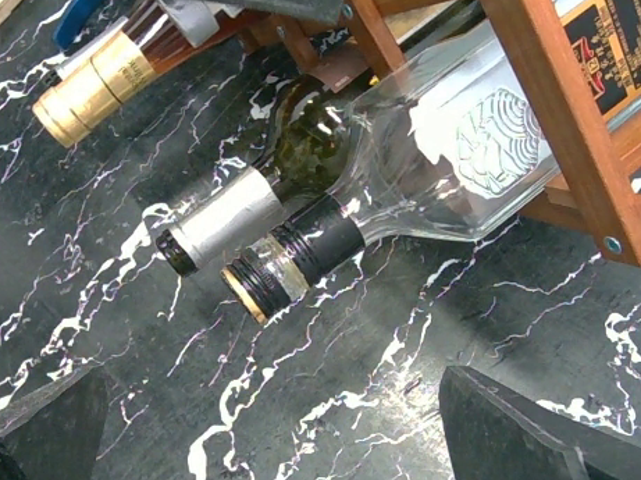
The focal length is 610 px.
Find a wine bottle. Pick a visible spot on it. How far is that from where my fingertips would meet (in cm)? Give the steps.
Where the fingertips would meet: at (272, 377), depth ≈ 14.9 cm
Wine bottle: at (142, 50), depth ≈ 30.5 cm
Forward = object depth − fingertip depth = 30.5 − 14.9 = 15.6 cm
Right of the fingertips ≈ -6.8 cm
Down from the fingertips ≈ -14.6 cm
Straight-line distance = √(forward² + right² + down²) = √(15.6² + (-6.8)² + (-14.6)²) = 22.4 cm
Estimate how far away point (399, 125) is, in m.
0.225
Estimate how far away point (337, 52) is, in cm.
32.2
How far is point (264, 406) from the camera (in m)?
0.380
